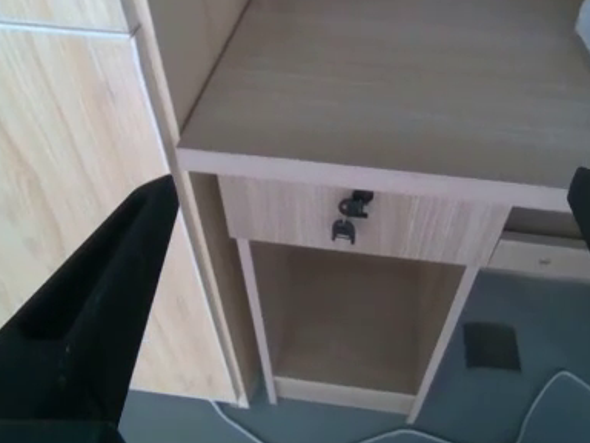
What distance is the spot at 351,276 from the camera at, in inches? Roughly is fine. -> 38 inches
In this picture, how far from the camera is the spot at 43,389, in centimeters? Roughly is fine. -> 8 centimeters
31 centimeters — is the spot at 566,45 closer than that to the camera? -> no
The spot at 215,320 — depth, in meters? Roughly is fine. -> 0.67 meters
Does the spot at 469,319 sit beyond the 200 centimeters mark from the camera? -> no
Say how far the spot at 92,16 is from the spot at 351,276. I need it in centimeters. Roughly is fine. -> 69 centimeters
